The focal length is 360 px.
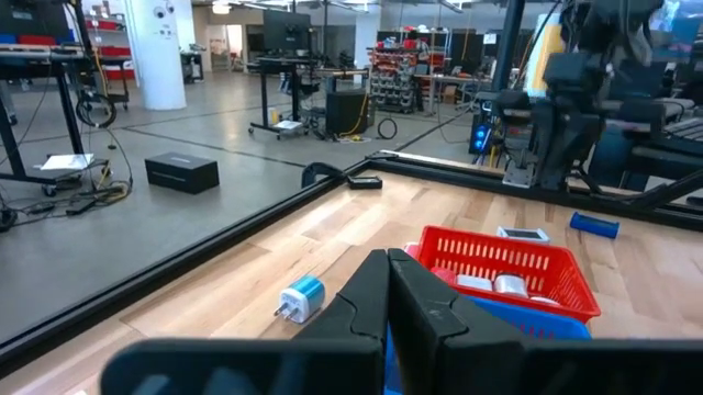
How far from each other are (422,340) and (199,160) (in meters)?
3.115

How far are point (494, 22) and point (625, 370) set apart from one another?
17.919ft

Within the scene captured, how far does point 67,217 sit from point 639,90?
304.2 centimetres

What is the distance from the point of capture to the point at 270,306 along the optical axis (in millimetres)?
354

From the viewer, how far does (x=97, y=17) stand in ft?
16.590

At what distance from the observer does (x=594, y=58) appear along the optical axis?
41.8cm

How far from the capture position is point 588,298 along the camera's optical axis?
29.5cm

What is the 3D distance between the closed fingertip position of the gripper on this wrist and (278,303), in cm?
27.9

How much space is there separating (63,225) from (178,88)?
3555 mm

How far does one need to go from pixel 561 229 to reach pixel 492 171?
8.82 inches

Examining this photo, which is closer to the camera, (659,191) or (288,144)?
(659,191)

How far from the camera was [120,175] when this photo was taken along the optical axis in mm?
3018

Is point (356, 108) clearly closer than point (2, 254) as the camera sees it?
No

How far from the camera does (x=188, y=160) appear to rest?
2.889 metres

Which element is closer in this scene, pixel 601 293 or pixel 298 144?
pixel 601 293

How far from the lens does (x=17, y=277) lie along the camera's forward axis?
1726mm

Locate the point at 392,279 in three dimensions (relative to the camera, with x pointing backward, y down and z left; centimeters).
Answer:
(-8.5, 1.9, -0.9)

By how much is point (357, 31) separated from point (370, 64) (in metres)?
0.471

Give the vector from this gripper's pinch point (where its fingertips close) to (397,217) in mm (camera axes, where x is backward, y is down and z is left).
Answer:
(-453, 8, -57)

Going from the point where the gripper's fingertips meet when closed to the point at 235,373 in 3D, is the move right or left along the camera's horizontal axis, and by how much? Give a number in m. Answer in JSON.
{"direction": "left", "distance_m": 0.022}

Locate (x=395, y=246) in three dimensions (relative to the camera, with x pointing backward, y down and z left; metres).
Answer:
(-0.480, 0.061, -0.055)

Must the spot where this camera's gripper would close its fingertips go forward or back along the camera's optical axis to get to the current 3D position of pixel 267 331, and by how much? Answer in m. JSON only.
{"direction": "forward", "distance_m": 0.212}

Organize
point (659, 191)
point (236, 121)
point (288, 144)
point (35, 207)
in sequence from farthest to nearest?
point (236, 121) > point (288, 144) > point (35, 207) > point (659, 191)

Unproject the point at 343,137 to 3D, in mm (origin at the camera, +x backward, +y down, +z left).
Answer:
(-4400, -780, 142)

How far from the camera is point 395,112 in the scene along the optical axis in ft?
17.276

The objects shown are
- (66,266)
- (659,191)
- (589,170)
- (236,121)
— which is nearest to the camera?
(659,191)

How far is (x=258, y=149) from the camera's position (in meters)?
3.872
